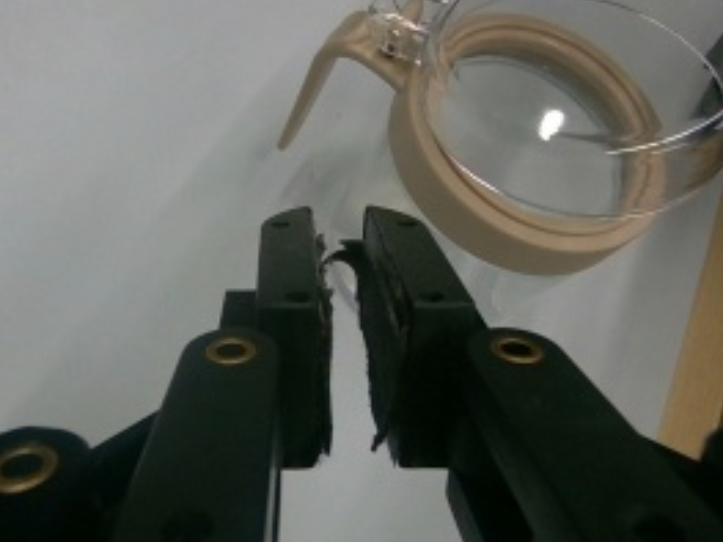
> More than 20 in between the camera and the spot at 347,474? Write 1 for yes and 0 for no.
0
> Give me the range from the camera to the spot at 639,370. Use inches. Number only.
10.5
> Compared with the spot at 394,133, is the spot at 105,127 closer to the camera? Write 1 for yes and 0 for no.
0
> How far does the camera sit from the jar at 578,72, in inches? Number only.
7.4
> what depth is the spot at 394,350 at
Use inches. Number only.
3.5
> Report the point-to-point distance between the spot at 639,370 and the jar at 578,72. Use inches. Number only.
5.5
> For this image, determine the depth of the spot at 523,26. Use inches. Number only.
7.2
